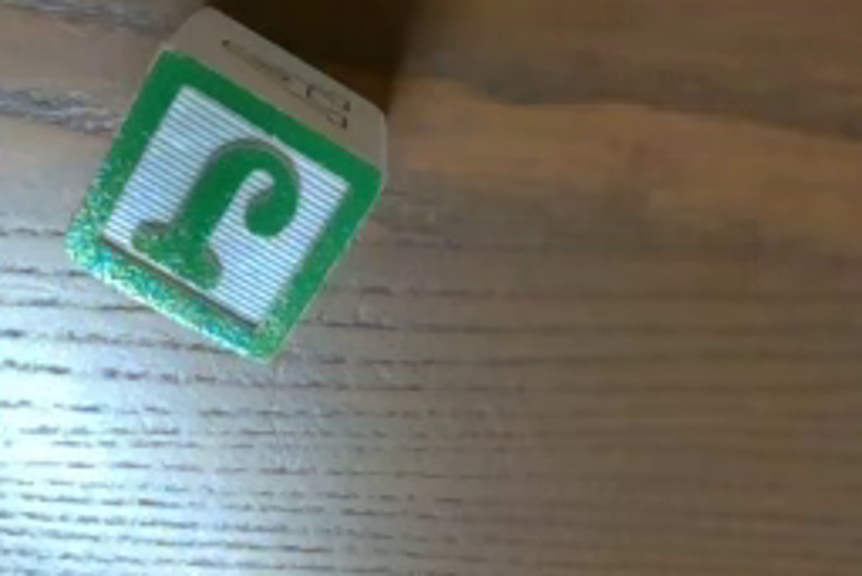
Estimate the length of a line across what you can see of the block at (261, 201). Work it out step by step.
Actual span ≈ 2.9 cm
Edge pixels: (123, 125), (344, 247)
Apparent span = √((344 − 123)² + (247 − 125)²) = 252 px
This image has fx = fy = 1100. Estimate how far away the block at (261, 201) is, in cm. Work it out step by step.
Distance from the camera = focal length × actual span ÷ apparent span = 1100 × 2.9 ÷ 252 = 12.7 cm
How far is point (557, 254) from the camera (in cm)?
16.1
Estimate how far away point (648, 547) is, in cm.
18.6
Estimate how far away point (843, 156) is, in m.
0.152
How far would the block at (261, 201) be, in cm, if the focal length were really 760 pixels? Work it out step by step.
Distance from the camera = focal length × actual span ÷ apparent span = 760 × 2.9 ÷ 252 = 8.7 cm
